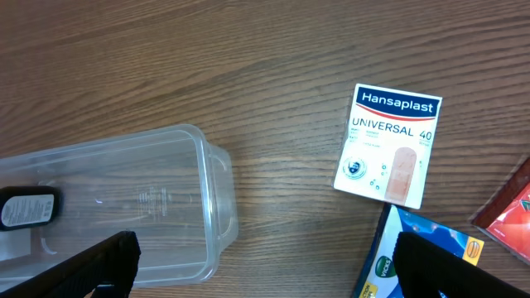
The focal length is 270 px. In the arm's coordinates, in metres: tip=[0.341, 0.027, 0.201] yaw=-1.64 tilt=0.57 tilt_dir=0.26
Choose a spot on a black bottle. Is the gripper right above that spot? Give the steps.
Black bottle: at (30, 203)
Spot straight below the gripper: (301, 199)
Offset right in the picture ≈ -0.325 m
Offset up in the picture ≈ -0.010 m
Picture right, in the arm's axes = (cos(yaw), sin(yaw)) = (cos(-1.64), sin(-1.64)) = (-0.069, -0.998)
Picture up, in the arm's axes = (-sin(yaw), cos(yaw)) = (0.998, -0.069)
Move = offset right × picture right + offset up × picture up = -0.325 × (-0.069, -0.998) + (-0.010) × (0.998, -0.069) = (0.012, 0.325) m
New position = tip + move = (0.341, 0.027) + (0.012, 0.325) = (0.353, 0.352) m
Distance to move = √(0.012² + 0.325²) = 0.325 m
Lined up (within 0.02 m)? 0.325 ≥ 0.02, so no
